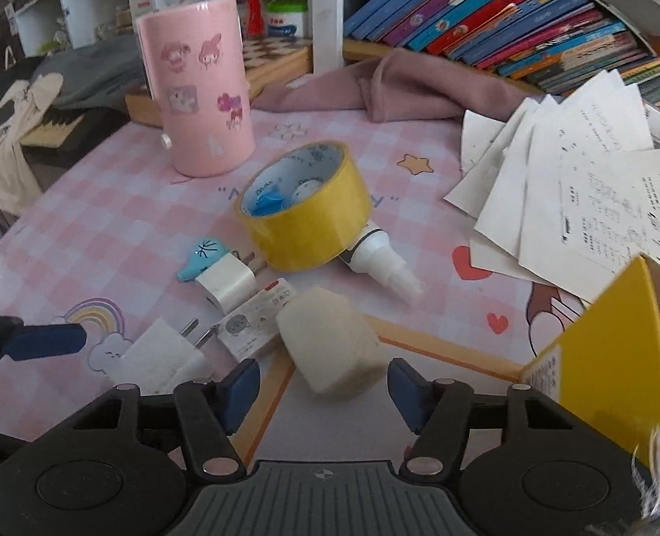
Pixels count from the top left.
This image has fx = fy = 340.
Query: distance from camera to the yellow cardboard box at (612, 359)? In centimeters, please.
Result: 10.6 cm.
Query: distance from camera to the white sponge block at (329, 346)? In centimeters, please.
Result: 14.8 cm.
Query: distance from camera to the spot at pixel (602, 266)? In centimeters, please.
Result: 24.5 cm.
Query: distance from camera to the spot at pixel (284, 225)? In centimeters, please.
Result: 19.4 cm.
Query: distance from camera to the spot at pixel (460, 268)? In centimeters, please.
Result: 24.5 cm.
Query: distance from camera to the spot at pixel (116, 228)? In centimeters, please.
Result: 26.7 cm.
